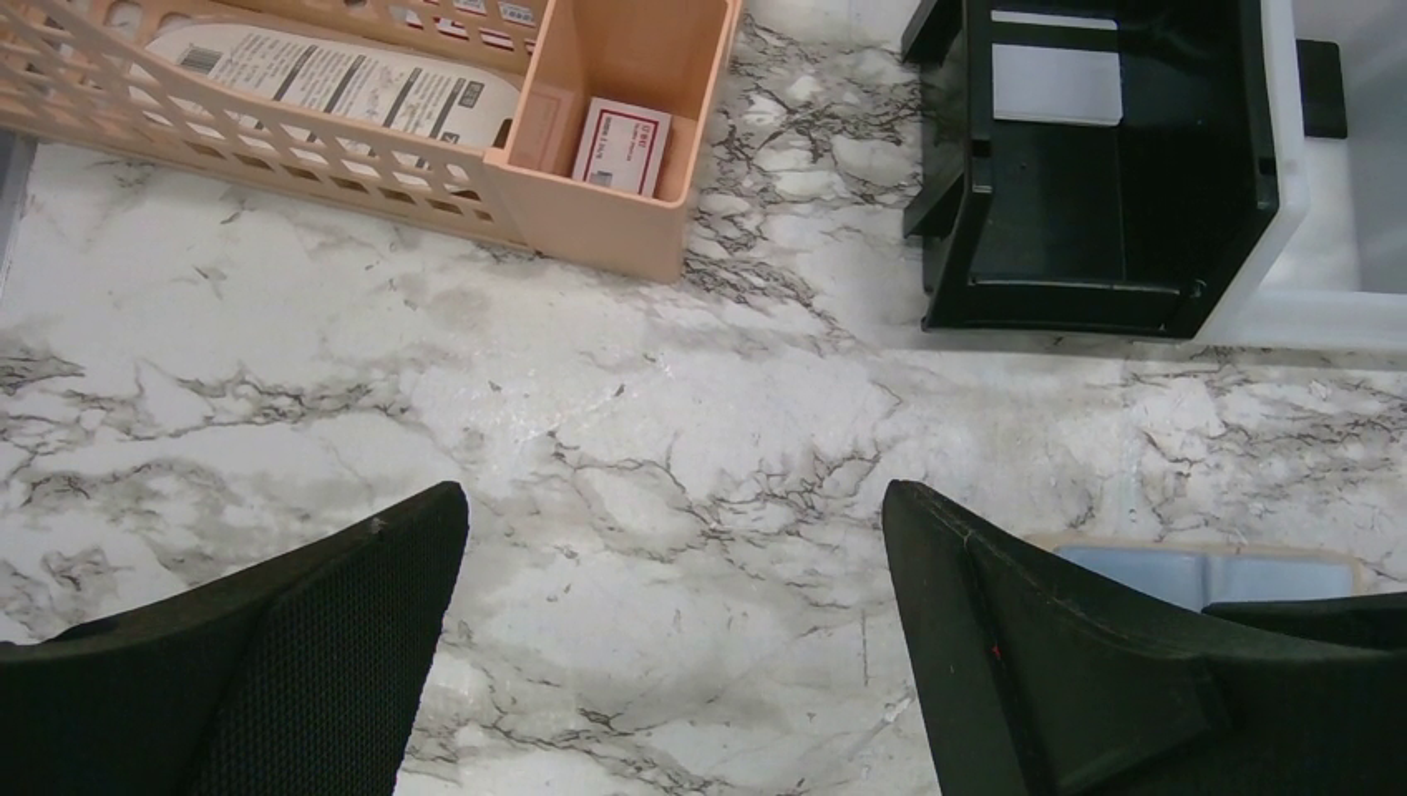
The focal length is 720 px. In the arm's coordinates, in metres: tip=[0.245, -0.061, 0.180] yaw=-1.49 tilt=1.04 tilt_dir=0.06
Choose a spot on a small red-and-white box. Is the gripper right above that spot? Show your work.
Small red-and-white box: at (628, 131)
Going straight down, the gripper lands at: (670, 510)
Gap right in the picture ~ -0.022 m
Gap up in the picture ~ 0.167 m
Picture right, in the arm's axes = (cos(yaw), sin(yaw)) = (cos(-1.49), sin(-1.49)) = (0.081, -0.997)
Picture up, in the arm's axes = (-sin(yaw), cos(yaw)) = (0.997, 0.081)
Move = gap right * picture right + gap up * picture up = -0.022 * (0.081, -0.997) + 0.167 * (0.997, 0.081) = (0.165, 0.035) m
New position = tip + move = (0.245, -0.061) + (0.165, 0.035) = (0.410, -0.026) m
Distance to move = sqrt(0.165**2 + 0.035**2) = 0.169 m
Lined up (within 0.02 m)? 0.169 >= 0.02, so no
